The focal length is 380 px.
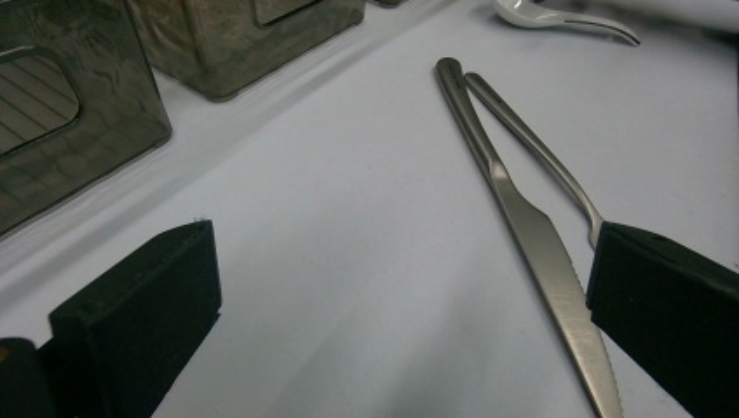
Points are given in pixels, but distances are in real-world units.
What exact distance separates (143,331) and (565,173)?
0.199 metres

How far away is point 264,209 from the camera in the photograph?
17.1 centimetres

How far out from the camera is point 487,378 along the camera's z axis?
133mm

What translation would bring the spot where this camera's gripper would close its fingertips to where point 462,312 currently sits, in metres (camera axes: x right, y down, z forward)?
(0.027, 0.033, 0.035)

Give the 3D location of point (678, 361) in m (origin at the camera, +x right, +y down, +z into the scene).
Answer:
(0.054, 0.027, 0.065)

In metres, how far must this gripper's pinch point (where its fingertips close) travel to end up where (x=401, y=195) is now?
0.072

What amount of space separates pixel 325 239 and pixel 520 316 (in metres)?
0.086

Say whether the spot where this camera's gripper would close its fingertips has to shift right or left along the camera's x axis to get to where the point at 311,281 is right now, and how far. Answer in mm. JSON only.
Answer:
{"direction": "left", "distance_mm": 33}

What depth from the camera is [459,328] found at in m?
0.144

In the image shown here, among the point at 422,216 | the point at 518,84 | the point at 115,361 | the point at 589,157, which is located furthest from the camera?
the point at 518,84

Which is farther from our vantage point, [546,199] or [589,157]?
[589,157]

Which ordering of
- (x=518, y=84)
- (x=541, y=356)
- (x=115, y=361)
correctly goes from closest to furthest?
(x=115, y=361) → (x=541, y=356) → (x=518, y=84)

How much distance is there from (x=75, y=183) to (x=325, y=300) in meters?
0.120

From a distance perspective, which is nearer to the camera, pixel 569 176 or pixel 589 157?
pixel 569 176

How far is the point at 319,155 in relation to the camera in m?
0.196

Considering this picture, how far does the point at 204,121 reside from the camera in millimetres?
205

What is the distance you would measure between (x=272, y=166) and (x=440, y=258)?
0.093 m

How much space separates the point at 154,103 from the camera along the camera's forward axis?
0.578 ft

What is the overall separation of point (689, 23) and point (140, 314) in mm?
477

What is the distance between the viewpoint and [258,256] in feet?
0.510

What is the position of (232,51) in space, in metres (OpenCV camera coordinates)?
(-0.074, -0.085, 0.202)

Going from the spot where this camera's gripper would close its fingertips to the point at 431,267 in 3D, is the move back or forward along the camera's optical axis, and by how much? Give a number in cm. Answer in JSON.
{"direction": "forward", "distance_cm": 4.7}

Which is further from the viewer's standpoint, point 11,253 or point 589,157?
point 589,157

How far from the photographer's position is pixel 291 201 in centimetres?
17.6

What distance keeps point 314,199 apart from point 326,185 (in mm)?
10

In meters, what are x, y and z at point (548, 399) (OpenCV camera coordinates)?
(0.062, 0.066, 0.131)

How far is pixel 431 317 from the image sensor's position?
146 mm
